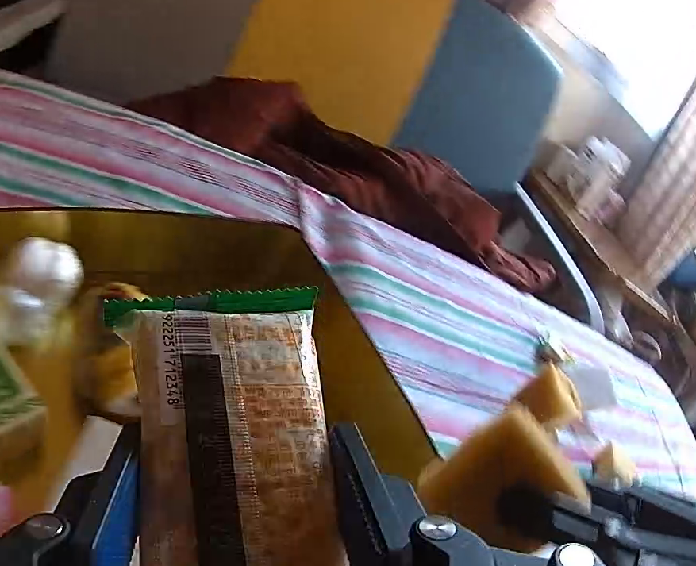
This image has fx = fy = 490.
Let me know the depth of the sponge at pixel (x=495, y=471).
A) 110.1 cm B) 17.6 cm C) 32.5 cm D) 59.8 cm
B
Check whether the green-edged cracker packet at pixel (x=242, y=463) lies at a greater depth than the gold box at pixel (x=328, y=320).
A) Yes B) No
B
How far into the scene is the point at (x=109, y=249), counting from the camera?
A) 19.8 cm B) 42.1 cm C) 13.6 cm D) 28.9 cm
D
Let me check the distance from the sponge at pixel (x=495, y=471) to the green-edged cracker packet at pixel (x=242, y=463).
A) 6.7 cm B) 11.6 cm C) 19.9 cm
B
